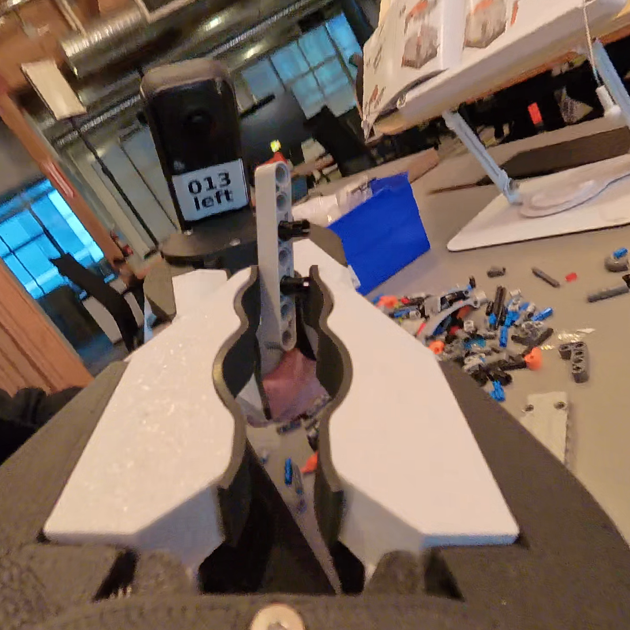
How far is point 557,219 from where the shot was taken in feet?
1.586

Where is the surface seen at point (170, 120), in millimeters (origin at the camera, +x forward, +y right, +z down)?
(219, -71, -93)

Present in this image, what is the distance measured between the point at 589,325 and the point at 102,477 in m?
0.334

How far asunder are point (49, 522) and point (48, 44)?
613.7cm

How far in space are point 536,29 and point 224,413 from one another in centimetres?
44.6

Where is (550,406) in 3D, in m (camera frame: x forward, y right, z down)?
(0.267, 0.129, 0.051)

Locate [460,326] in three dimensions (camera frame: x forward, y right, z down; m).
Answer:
(0.401, 0.121, 0.011)

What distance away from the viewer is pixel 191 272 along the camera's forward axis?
0.709 ft

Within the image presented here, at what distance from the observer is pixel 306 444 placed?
0.369 metres

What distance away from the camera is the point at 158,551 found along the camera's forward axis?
6.0 centimetres

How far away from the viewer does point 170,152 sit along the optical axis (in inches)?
9.06

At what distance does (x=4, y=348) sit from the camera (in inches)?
28.23

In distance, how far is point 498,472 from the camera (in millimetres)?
74

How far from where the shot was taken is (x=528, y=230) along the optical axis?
0.495 m

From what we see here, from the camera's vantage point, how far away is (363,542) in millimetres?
73

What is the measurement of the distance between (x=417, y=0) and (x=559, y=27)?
17.9 centimetres

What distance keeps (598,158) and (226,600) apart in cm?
66.6
